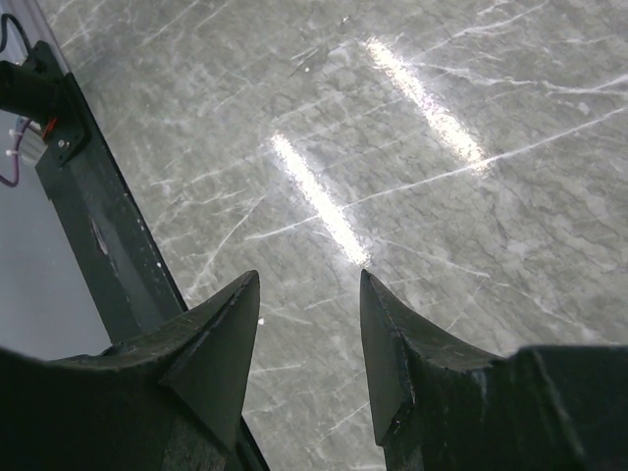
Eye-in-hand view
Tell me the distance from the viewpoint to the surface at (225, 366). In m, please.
0.099 meters.
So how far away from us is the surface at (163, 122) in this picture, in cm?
44.7 centimeters.
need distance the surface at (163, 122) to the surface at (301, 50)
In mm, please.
188 millimeters.
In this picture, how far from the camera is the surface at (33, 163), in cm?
55.3 centimeters.
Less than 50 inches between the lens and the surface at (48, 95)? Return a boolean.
True
